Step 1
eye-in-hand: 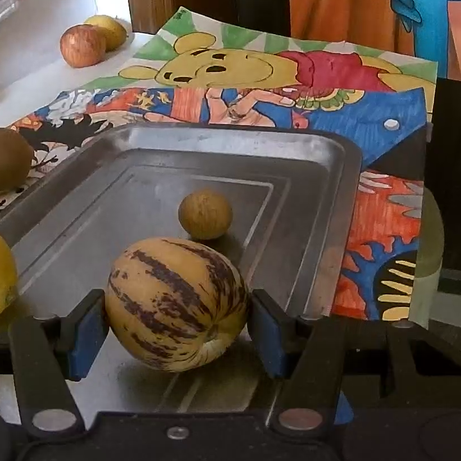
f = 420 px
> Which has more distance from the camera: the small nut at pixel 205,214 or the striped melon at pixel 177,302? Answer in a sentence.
The small nut is the more distant one.
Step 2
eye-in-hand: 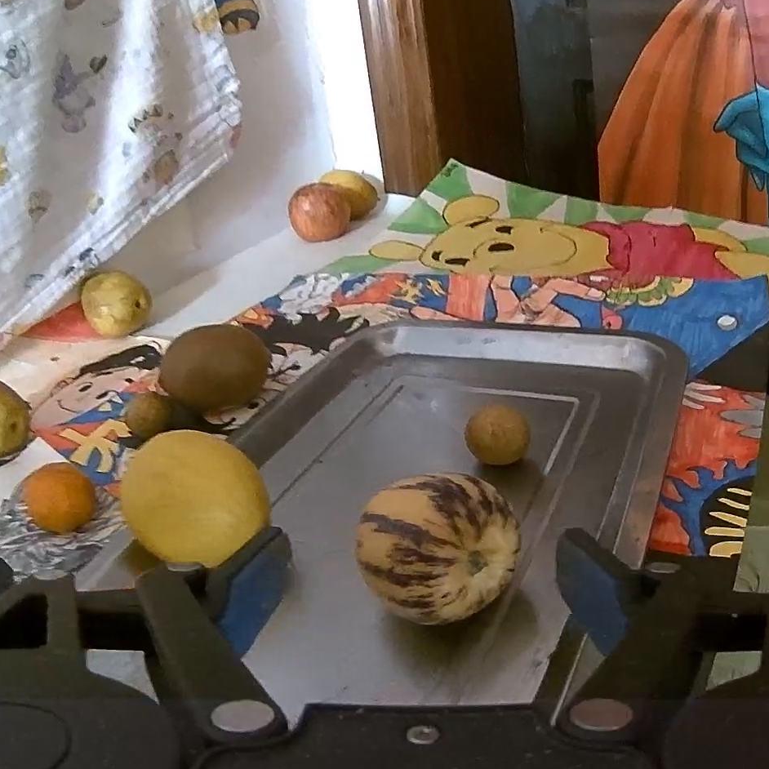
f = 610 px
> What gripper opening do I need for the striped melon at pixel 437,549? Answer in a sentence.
I'd say 5.2 cm.
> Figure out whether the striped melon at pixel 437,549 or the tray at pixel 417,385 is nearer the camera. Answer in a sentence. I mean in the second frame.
The striped melon is nearer.
